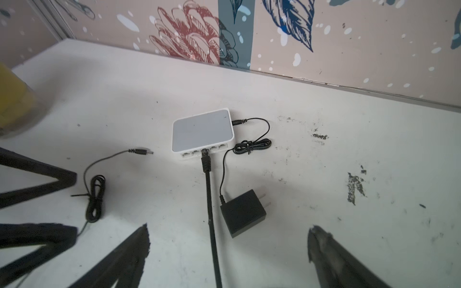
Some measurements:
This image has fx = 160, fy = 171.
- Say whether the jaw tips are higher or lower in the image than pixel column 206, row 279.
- higher
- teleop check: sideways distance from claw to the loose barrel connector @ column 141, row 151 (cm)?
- 14.5 centimetres to the left
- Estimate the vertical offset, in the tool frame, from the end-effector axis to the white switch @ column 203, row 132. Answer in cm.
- 2.1 centimetres down
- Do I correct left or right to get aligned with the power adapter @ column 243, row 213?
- right
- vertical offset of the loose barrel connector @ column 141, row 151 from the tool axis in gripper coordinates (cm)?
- 4.8 centimetres down
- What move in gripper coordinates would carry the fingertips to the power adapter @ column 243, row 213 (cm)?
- 1.8 centimetres to the right; 7.6 centimetres down; 8.0 centimetres forward
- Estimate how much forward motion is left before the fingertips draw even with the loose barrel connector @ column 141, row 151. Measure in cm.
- 17.4 centimetres
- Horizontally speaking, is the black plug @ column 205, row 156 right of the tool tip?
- nope
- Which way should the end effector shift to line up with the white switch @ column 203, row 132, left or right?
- left
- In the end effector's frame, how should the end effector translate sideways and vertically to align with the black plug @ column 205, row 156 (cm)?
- 3.4 centimetres to the left; 4.5 centimetres down
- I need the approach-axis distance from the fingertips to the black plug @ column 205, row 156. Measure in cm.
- 15.4 centimetres
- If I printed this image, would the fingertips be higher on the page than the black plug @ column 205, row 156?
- nope
